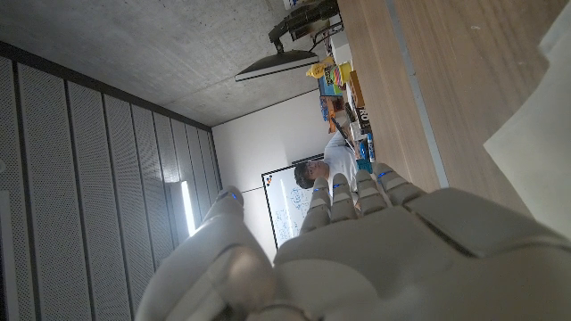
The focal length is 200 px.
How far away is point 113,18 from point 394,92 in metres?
1.437

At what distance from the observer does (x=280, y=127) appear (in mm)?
2457

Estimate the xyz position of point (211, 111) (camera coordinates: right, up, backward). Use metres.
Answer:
(-0.859, 0.622, -2.252)

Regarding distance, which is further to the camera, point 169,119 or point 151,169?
point 169,119

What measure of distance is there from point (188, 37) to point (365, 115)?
122.9 cm

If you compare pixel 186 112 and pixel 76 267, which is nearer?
pixel 76 267

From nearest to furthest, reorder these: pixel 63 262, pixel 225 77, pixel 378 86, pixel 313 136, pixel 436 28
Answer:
pixel 436 28, pixel 378 86, pixel 63 262, pixel 225 77, pixel 313 136

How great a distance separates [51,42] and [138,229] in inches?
44.87

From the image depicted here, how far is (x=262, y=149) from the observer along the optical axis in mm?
2510

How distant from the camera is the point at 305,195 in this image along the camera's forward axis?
84.26 inches

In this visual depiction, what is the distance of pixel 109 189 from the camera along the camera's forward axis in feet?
4.391

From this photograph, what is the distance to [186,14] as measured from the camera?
3.642 ft

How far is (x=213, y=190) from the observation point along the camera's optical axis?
2.466 m

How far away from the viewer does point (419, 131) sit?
0.262 meters

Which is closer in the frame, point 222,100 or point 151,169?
point 151,169

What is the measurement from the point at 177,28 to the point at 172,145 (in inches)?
41.48

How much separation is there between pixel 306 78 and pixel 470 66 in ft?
6.872

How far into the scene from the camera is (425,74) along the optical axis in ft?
0.720

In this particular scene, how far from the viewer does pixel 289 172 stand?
2.194 metres

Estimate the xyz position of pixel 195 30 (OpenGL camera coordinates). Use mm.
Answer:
(-562, 796, -1226)

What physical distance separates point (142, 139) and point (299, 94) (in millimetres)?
1672

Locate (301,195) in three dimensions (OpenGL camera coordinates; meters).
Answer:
(0.160, -0.254, -2.151)

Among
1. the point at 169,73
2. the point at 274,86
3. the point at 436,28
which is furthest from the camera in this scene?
the point at 274,86
